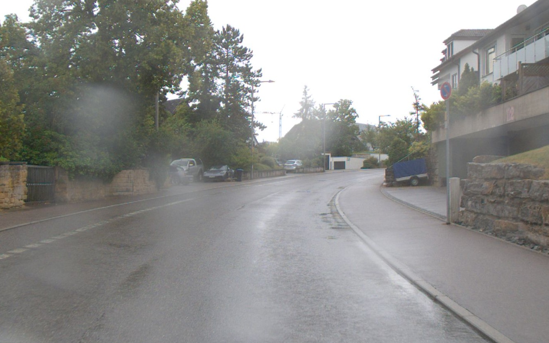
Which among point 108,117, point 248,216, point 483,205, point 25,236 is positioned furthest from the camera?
point 108,117

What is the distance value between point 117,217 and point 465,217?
9.07 metres

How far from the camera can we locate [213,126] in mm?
56647

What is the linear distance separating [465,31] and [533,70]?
1110 inches

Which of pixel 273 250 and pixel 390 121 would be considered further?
pixel 390 121

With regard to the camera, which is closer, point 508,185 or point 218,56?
point 508,185

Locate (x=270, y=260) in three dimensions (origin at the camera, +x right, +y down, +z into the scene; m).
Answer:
(-0.06, 1.34, 10.59)

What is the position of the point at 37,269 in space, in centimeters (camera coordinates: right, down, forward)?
(-327, 130, 912)

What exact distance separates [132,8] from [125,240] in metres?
14.1

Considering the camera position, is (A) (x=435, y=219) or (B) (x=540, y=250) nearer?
(B) (x=540, y=250)

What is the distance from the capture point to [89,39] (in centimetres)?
2510

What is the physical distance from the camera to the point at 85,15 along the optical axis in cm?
2673

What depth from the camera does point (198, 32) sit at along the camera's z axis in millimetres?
28452

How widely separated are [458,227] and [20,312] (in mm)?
10665

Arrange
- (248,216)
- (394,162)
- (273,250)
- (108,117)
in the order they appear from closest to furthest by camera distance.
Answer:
(273,250) < (248,216) < (108,117) < (394,162)

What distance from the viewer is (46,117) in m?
23.3

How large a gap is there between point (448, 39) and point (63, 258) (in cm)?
4975

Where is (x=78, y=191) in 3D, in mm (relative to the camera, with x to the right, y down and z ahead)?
(-6986, 680, 23536)

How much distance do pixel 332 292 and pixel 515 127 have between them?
26205mm

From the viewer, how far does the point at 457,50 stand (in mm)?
54373

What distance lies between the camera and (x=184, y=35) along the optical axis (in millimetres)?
27027

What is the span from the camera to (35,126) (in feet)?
75.0

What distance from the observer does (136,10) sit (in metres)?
25.8
